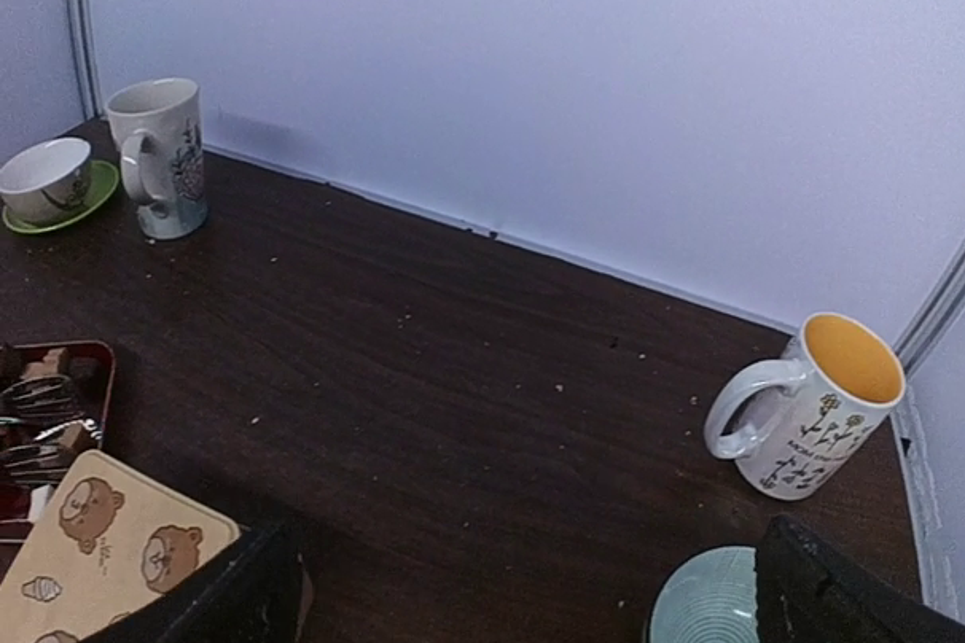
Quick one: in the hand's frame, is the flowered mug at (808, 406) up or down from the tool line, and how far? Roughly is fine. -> In the gripper's own frame, the vertical correction needed to align with the flowered mug at (808, 406) is 111 mm down.
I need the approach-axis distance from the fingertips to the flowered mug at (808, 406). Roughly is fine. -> 175 mm more.
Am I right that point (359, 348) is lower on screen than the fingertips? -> No.
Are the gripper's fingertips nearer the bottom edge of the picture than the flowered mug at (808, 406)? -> Yes.
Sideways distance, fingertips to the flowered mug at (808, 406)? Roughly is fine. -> For the flowered mug at (808, 406): 179 mm to the right.
